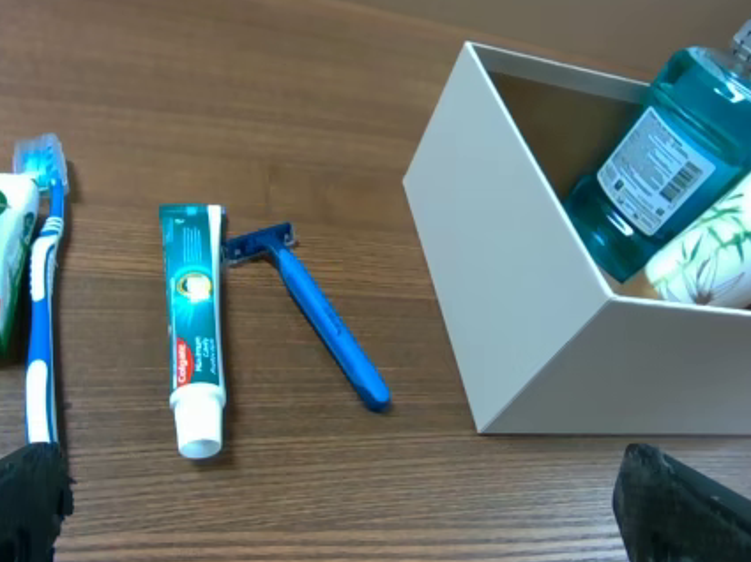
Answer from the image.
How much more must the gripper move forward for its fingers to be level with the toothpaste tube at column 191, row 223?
19.8 centimetres
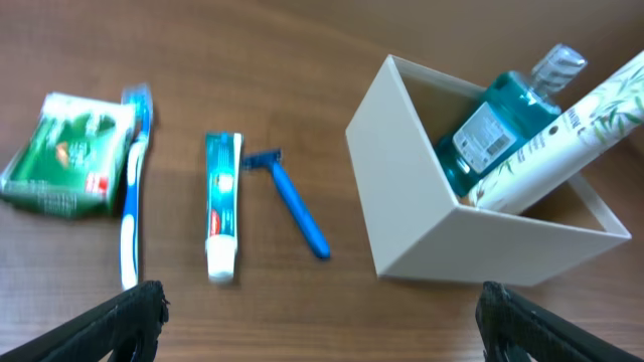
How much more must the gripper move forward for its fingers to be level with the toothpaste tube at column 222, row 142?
20.5 centimetres
